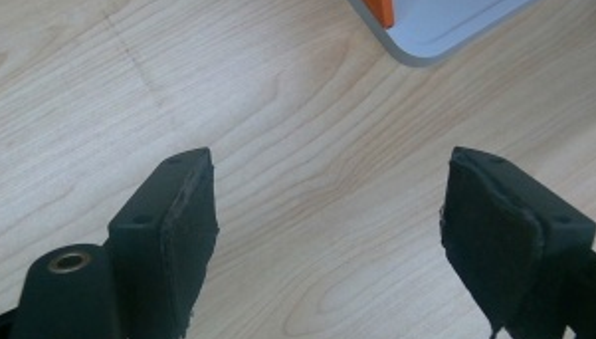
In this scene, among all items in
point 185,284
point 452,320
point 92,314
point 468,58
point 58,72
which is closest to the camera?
point 92,314

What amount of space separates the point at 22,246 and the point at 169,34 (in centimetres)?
14.7

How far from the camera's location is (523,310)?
77 millimetres

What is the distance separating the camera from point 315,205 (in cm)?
24.5

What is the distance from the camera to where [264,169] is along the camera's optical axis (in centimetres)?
24.9

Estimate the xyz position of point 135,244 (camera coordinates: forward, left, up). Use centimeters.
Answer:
(7.5, 2.9, -1.3)

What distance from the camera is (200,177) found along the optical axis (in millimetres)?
99

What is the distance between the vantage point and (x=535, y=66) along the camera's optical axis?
27.9 centimetres

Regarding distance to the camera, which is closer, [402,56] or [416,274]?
[416,274]

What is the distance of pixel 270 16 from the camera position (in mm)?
276

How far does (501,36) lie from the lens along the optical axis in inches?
11.14

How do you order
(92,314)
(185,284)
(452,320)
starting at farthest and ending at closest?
(452,320) > (185,284) > (92,314)

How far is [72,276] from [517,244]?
7.8cm

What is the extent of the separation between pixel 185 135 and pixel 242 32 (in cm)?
7.5

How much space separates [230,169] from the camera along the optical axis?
0.811 feet

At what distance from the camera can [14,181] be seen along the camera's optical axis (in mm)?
238

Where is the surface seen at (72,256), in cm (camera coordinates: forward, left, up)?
(7.4, 3.9, -1.5)

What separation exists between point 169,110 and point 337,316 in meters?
0.152

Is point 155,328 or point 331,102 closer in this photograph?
point 155,328

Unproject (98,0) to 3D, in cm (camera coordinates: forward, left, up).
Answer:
(27.2, 12.4, 10.4)

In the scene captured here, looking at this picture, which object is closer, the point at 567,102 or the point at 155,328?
the point at 155,328

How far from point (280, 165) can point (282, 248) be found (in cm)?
4.8

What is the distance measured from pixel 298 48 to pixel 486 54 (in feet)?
0.398
